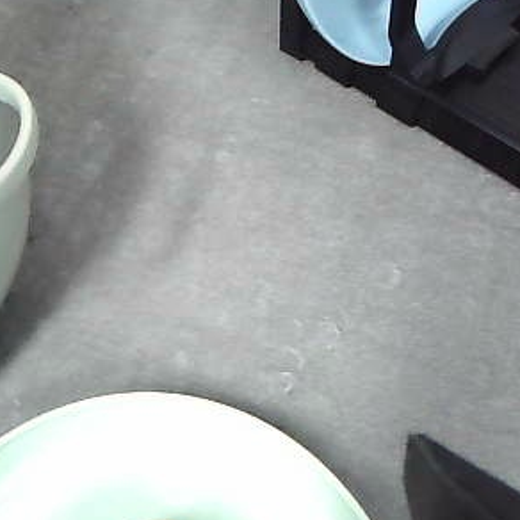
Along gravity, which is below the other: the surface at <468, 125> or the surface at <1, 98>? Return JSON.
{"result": "surface at <468, 125>"}
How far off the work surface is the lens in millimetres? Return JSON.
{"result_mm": 338}
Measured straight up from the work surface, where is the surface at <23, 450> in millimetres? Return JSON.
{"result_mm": 21}
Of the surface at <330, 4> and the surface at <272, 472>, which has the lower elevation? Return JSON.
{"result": "surface at <272, 472>"}
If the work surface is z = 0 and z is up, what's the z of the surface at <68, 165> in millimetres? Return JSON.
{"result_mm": 0}
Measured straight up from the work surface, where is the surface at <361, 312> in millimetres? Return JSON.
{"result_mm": 0}
